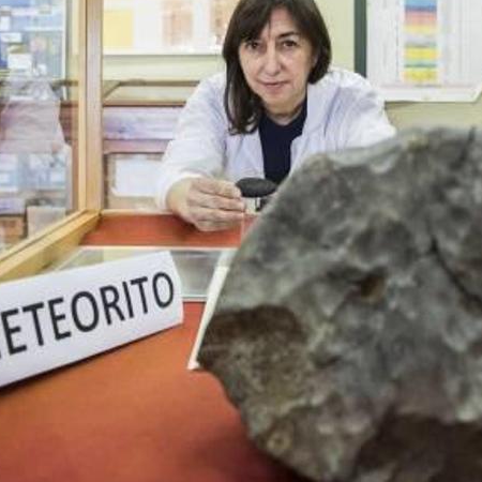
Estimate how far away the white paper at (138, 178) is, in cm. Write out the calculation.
Opposite edges: (110, 176), (158, 176)
Actual size ≈ 13.5 cm
Size in the image = 158 - 110 = 48 px
Focal length ≈ 870 px
Distance from the camera = focal length * actual size / size in the image = 870 * 13.5 / 48 = 244.7 cm
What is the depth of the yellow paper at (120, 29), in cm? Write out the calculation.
Opposite edges: (117, 9), (117, 49)
Actual size ≈ 13.5 cm
Size in the image = 49 - 9 = 40 px
Distance from the camera = focal length * actual size / size in the image = 870 * 13.5 / 40 = 293.6 cm
